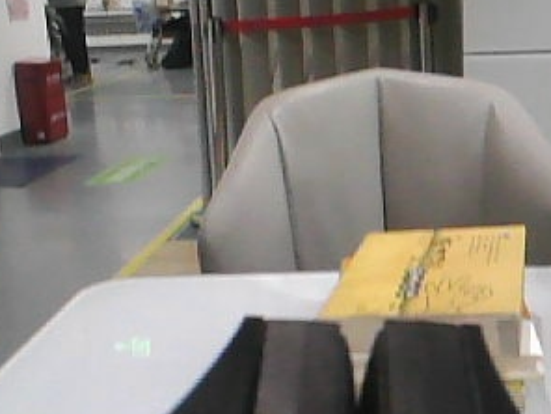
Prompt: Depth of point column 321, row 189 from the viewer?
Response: approx. 1176 millimeters

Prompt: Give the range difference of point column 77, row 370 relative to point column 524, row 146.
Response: approx. -365 millimeters

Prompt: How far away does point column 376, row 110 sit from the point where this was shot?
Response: approx. 1196 millimeters

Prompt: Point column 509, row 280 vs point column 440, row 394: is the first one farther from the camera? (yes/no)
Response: yes

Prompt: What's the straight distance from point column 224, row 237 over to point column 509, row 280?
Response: approx. 493 millimeters

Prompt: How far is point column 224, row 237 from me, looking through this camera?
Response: approx. 1098 millimeters

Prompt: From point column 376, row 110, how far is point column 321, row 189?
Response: approx. 130 millimeters

